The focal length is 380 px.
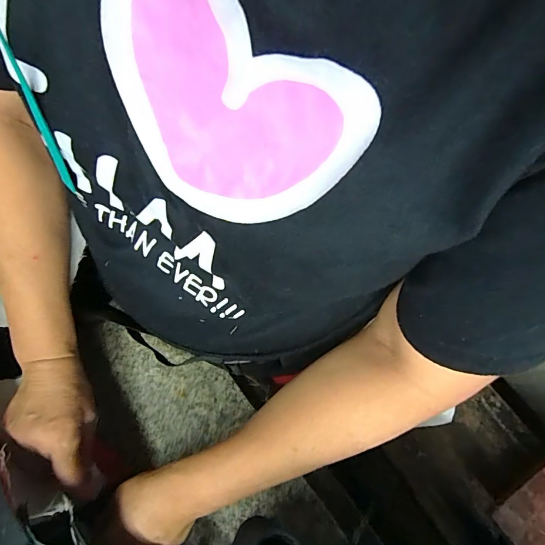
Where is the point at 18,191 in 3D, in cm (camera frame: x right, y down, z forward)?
(-19.9, -6.2, 28.7)

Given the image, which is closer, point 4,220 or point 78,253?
point 4,220

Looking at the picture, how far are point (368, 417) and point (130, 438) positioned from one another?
0.878 ft

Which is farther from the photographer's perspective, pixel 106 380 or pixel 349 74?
pixel 106 380

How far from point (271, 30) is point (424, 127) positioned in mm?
61

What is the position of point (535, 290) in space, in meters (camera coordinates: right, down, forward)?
(0.110, 0.010, 0.176)

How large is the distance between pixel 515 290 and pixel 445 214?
0.055 metres

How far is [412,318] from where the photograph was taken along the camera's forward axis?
238mm

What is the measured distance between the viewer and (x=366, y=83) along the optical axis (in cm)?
14.4

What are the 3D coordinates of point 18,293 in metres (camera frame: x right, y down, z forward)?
(-0.220, 0.019, 0.308)

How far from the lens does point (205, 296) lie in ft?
0.895

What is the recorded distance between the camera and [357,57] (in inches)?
5.47

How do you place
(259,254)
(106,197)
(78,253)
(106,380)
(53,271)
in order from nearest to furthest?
(259,254) → (106,197) → (53,271) → (78,253) → (106,380)

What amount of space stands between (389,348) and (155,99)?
217mm

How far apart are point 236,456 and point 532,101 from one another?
0.907 ft

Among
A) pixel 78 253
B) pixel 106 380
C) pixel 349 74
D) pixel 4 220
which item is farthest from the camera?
pixel 106 380

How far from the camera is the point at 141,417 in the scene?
39.2cm

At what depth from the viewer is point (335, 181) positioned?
0.526 ft

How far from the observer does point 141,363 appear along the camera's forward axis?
16.24 inches

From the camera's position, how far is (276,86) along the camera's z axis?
0.513 feet

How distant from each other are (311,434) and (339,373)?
0.161 feet

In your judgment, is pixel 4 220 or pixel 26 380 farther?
pixel 26 380

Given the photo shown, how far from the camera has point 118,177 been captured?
21.9cm
